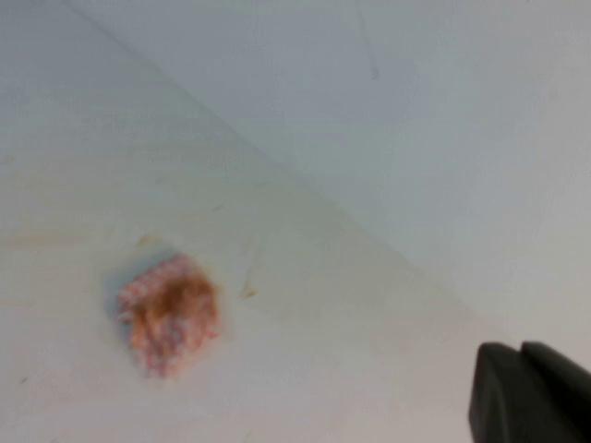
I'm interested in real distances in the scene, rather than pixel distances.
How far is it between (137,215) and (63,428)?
0.806 ft

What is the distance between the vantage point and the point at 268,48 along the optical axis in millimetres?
702

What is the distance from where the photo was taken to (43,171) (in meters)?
0.633

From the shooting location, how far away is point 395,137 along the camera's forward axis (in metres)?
0.667

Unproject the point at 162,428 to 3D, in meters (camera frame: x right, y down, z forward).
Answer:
(-0.116, 0.186, 0.519)

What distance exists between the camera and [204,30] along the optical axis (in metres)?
0.742

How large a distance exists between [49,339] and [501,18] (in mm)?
528

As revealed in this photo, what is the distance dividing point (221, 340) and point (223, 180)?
225 millimetres

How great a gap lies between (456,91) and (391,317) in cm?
27.8

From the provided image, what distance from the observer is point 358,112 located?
67.6 cm

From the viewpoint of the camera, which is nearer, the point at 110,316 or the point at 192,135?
the point at 110,316

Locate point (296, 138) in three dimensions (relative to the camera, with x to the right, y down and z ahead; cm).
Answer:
(1.2, -12.0, 74.6)

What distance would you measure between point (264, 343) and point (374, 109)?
0.302 metres

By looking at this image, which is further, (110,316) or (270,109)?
(270,109)

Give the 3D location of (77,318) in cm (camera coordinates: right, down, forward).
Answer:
(-20.6, 8.9, 55.0)

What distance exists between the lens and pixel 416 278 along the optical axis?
2.440 feet

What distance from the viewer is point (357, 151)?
705 millimetres

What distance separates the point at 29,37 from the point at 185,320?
459 millimetres

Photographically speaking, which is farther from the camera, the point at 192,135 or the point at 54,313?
the point at 192,135

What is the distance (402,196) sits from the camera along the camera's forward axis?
704mm

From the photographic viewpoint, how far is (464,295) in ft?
2.417
